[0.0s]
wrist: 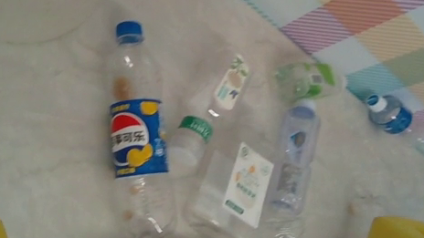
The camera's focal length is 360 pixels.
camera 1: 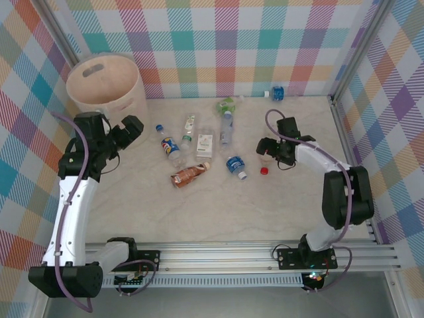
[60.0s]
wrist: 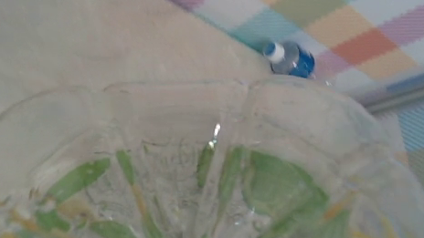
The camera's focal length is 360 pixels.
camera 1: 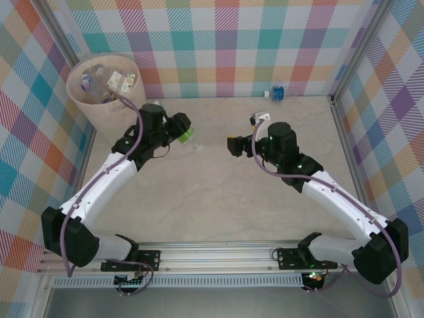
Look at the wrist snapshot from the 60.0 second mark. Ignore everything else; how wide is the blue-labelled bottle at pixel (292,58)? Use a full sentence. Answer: From the image, the width of the blue-labelled bottle at pixel (292,58) is estimated at 6.5 centimetres.
